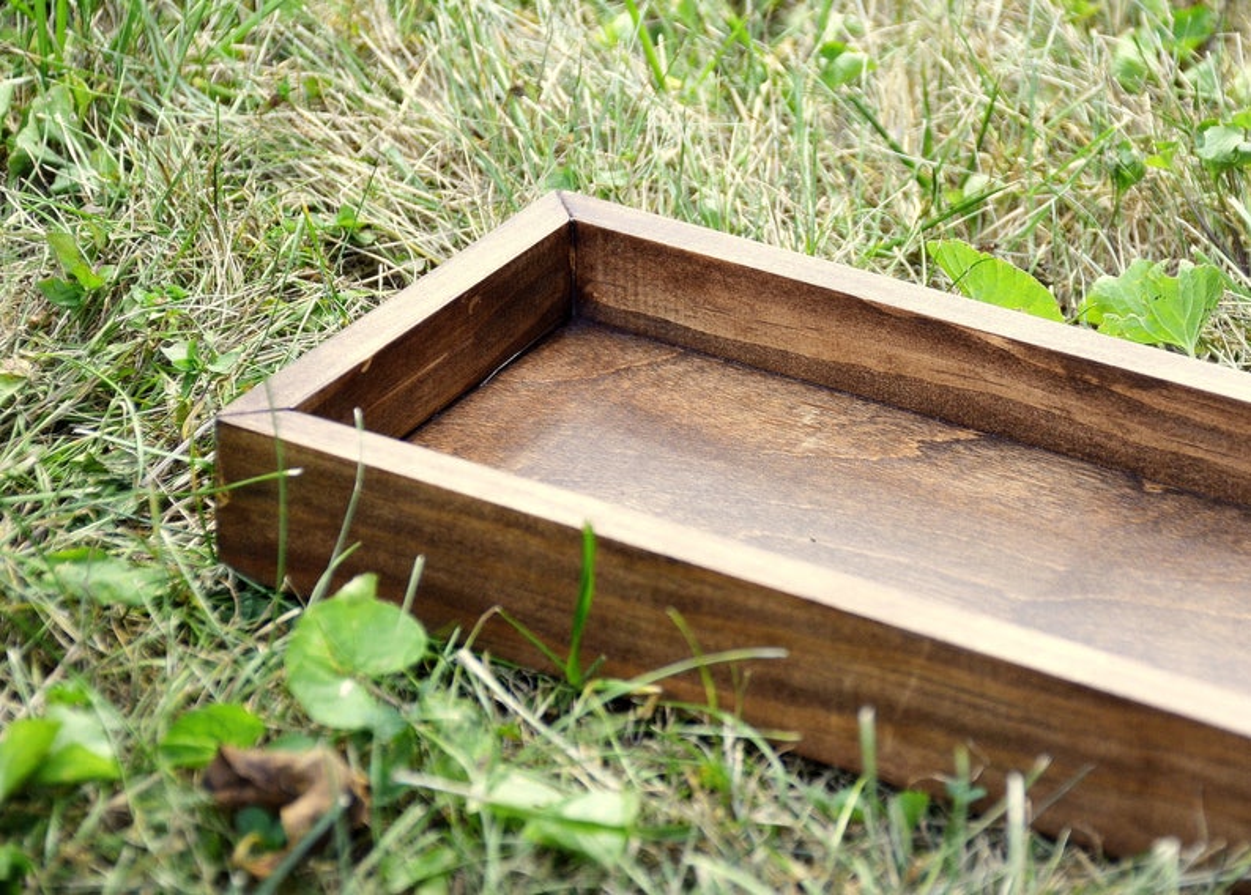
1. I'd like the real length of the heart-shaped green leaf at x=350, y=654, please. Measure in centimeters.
~4.5 cm
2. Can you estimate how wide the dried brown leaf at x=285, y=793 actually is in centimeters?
~4.6 cm
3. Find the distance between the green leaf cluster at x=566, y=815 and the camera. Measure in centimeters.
~63.7 cm
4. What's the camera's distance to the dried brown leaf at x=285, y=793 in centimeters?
~63.4 cm
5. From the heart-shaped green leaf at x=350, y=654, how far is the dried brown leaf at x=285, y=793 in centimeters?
~5.1 cm
